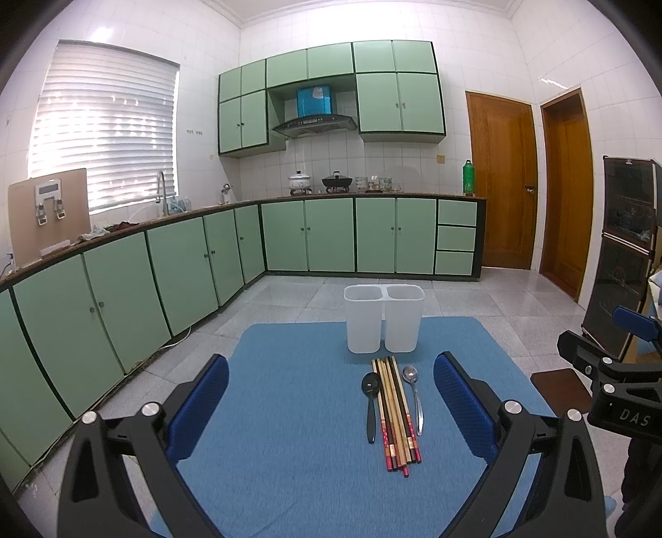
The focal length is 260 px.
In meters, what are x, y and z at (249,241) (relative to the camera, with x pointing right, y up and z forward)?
(-0.748, 0.373, 2.229)

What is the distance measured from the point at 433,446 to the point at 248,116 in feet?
9.340

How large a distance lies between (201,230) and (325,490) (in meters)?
1.708

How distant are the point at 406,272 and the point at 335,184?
1073 mm

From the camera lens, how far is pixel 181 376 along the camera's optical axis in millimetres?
1109

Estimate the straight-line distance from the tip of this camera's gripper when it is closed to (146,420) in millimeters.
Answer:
96

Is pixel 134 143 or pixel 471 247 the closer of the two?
pixel 134 143

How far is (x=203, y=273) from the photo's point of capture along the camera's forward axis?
5.302 feet

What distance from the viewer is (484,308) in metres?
1.634

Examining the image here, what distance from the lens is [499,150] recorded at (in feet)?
6.594

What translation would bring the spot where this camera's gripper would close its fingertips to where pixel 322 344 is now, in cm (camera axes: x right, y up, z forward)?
(-1.7, -9.9, 40.5)

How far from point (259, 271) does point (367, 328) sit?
2.127m

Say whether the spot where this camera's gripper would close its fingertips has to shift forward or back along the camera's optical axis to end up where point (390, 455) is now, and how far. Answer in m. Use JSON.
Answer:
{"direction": "forward", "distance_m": 0.140}

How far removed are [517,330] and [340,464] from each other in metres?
1.608

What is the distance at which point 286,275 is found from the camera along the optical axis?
256.4cm

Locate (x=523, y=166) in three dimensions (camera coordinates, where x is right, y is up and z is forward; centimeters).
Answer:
(213.4, 127.9, 198.3)

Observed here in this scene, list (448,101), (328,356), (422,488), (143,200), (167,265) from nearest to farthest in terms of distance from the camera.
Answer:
(422,488) → (328,356) → (167,265) → (143,200) → (448,101)

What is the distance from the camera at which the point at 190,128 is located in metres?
1.854

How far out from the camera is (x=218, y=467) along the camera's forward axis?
248 mm

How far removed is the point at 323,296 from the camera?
6.653 ft

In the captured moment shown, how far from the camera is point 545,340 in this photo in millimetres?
1146

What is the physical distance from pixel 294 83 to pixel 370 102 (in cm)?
79.7

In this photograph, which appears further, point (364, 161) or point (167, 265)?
point (364, 161)

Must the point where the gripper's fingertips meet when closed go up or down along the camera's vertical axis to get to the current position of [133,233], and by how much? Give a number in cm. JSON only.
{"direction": "up", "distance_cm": 29.5}

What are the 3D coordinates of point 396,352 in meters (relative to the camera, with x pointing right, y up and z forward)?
(0.133, -0.143, 0.489)

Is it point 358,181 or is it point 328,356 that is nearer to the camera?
point 328,356

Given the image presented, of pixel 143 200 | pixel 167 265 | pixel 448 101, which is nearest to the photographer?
pixel 167 265
